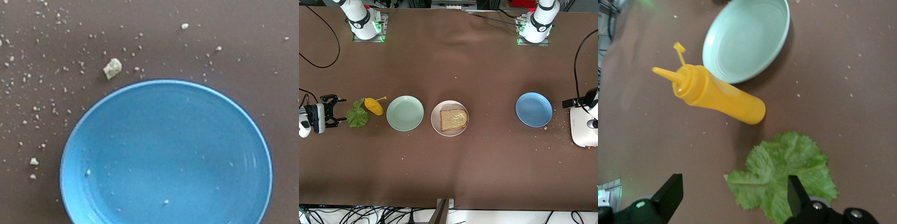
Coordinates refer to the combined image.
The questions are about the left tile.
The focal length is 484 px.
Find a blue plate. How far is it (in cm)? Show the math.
Position in the image: (167, 176)
Endpoints: (60, 176), (272, 176)
Apparent span = 272 - 60 = 212 px
Real span ≈ 19.6 cm
Distance from the camera = focal length × real span / apparent span = 484 × 19.6 / 212 = 44.7 cm
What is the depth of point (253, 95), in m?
0.445
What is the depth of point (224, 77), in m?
0.441
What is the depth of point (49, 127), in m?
0.460
